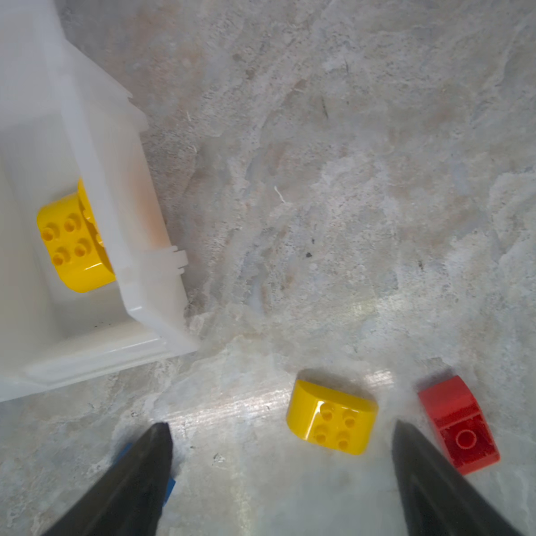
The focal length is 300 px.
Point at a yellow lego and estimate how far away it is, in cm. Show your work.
Pixel: (329, 417)
Endpoints: (289, 406), (371, 430)
Apparent size = sqrt((371 - 289)^2 + (430 - 406)^2) = 85 px
Real size: about 6.0 cm
Depth = focal length * real size / apparent size = 300 * 6.0 / 85 = 21.2 cm
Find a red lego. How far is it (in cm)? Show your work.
Pixel: (451, 406)
Endpoints: (439, 436), (483, 415)
Apparent size = sqrt((483 - 439)^2 + (436 - 415)^2) = 49 px
Real size: about 3.2 cm
Depth = focal length * real size / apparent size = 300 * 3.2 / 49 = 19.6 cm
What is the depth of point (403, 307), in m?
0.216
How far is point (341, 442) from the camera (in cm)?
21.0
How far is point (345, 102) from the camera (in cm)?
20.0
